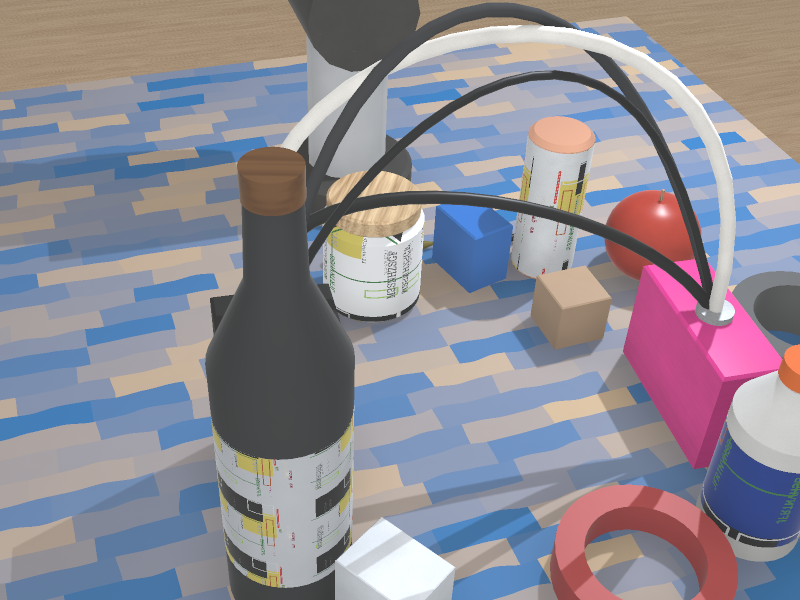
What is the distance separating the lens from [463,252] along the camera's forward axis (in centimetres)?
84.9

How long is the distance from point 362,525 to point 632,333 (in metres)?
0.264

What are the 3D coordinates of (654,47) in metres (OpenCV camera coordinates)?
(0.305, -0.303, 1.235)

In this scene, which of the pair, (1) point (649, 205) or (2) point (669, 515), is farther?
(1) point (649, 205)

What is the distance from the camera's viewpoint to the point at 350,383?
52.3 cm

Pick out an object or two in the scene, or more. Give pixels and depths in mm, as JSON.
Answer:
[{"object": "jar", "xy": [374, 252], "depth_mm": 778}, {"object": "cube", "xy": [570, 307], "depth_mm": 789}]

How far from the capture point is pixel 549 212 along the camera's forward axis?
67.1 cm

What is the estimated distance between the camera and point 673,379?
0.735m

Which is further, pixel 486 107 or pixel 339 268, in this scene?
pixel 486 107

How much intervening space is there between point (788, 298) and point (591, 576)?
0.324m

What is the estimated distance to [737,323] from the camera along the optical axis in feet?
2.329

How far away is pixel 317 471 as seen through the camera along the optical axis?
535 mm

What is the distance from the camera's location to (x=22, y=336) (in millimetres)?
802

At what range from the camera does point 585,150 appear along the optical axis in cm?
80.0

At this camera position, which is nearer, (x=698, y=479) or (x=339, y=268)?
(x=698, y=479)

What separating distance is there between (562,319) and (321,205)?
0.829ft

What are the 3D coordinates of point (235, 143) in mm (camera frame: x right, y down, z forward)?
(-165, -157, 1031)

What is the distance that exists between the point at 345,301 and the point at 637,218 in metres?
0.248
